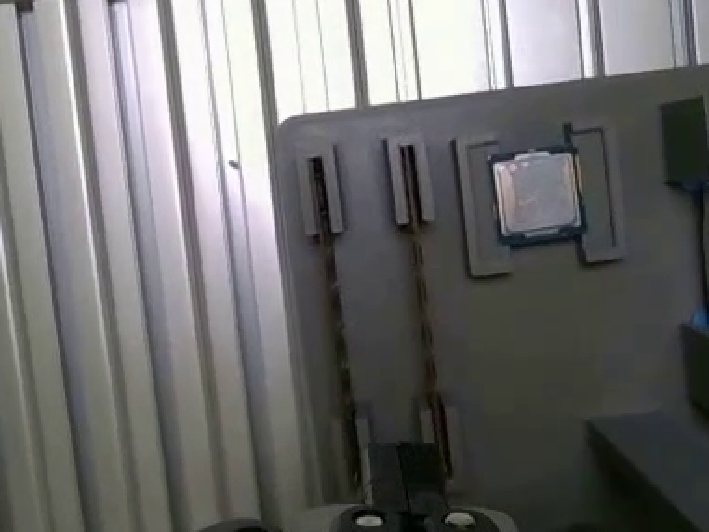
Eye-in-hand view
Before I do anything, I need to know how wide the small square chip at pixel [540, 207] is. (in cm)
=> Around 3 cm
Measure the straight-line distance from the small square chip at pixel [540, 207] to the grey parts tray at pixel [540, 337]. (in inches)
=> Around 2 in
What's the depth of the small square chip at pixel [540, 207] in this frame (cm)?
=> Around 30 cm
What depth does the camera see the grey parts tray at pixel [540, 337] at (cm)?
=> Around 31 cm
